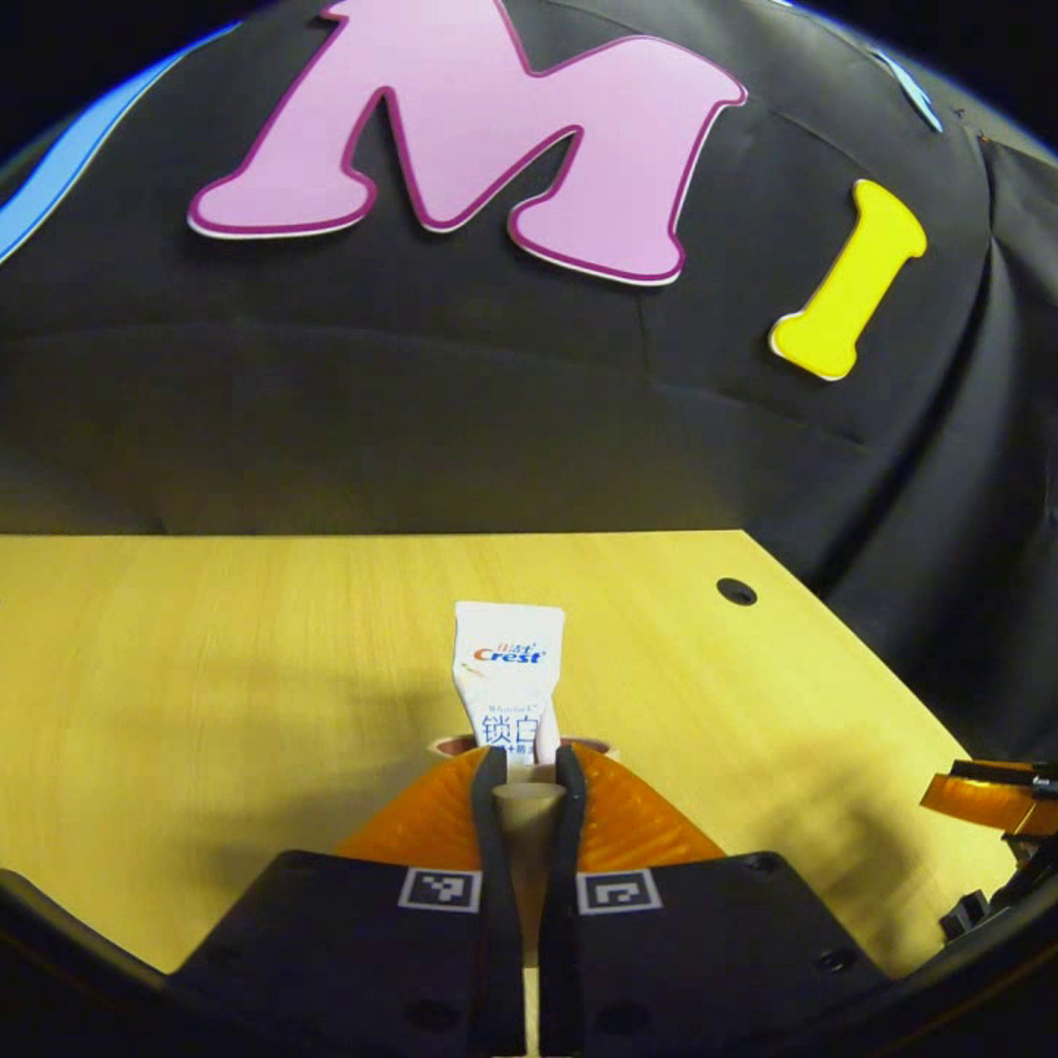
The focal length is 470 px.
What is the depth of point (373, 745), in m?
0.283
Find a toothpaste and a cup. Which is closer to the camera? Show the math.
Toothpaste: at (509, 694), depth ≈ 15.3 cm
Cup: at (528, 798), depth ≈ 10.3 cm
Compare the depths: 10.3 < 15.3
Answer: cup
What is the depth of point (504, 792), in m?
0.108
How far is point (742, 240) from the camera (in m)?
0.305
